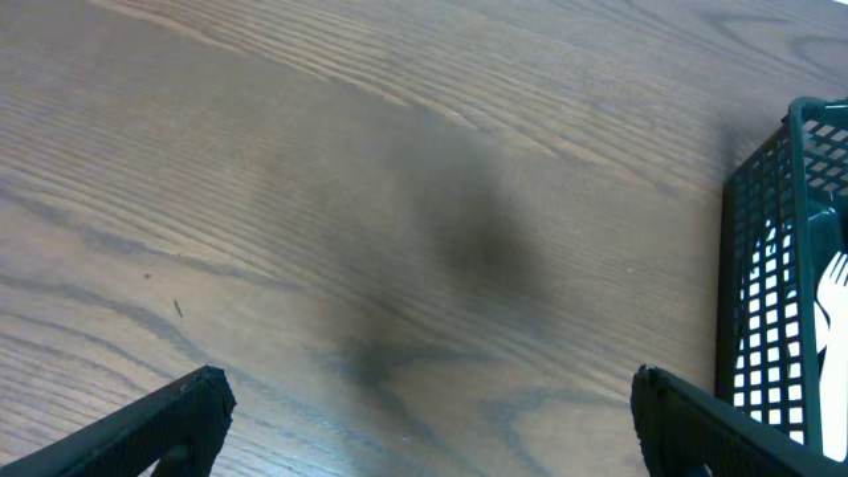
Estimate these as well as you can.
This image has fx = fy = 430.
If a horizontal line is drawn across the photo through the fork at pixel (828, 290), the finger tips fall below it.
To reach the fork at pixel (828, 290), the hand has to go right.
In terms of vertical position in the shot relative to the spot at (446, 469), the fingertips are further up.
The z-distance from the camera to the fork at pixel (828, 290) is 0.334 m.
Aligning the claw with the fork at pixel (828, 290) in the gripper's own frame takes 0.315 m right and 0.111 m down.
